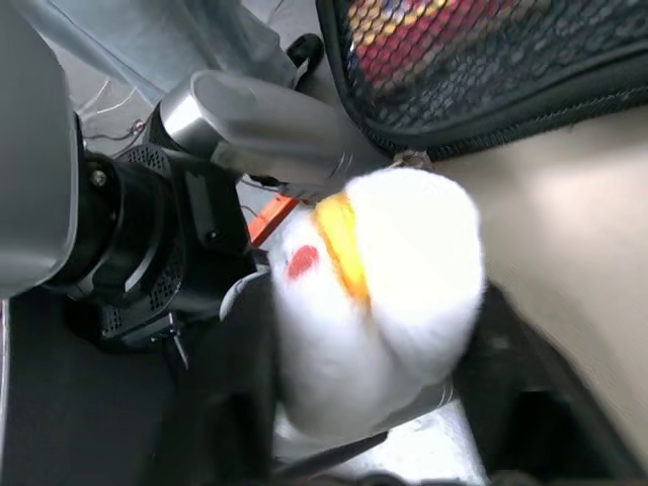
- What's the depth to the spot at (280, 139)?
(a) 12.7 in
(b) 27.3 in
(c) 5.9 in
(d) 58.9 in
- (a)
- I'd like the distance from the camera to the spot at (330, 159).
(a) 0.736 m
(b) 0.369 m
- (b)
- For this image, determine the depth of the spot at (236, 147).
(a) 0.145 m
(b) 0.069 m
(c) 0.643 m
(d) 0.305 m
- (d)
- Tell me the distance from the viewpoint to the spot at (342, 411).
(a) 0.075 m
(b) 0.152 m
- (a)
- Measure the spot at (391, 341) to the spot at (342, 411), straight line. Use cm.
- 1.7 cm.
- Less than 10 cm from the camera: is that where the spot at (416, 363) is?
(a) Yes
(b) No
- (a)
